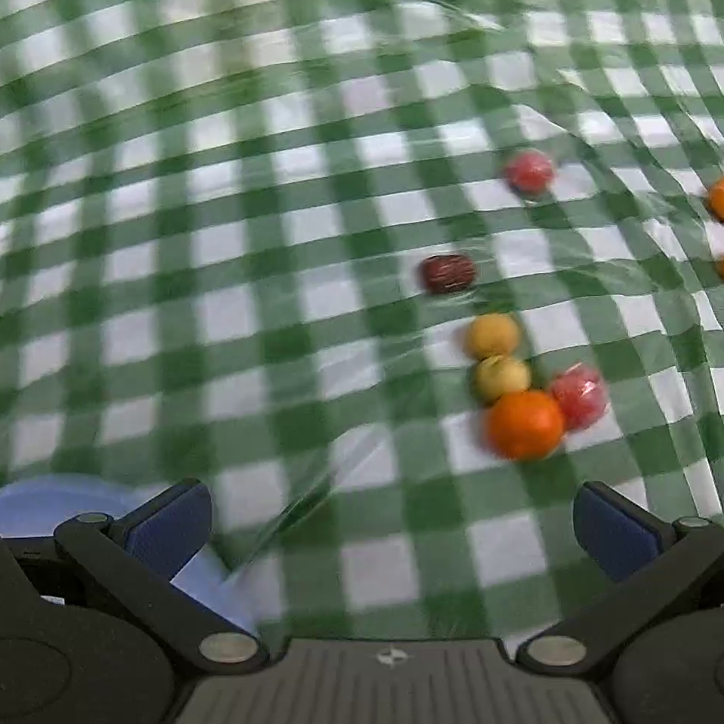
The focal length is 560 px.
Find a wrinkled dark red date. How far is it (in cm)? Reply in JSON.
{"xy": [443, 274], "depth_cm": 32.0}
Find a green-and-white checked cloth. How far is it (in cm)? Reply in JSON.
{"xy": [148, 131], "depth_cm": 38.9}
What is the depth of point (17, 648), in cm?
5.0
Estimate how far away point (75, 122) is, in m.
0.37
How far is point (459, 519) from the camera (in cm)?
25.6
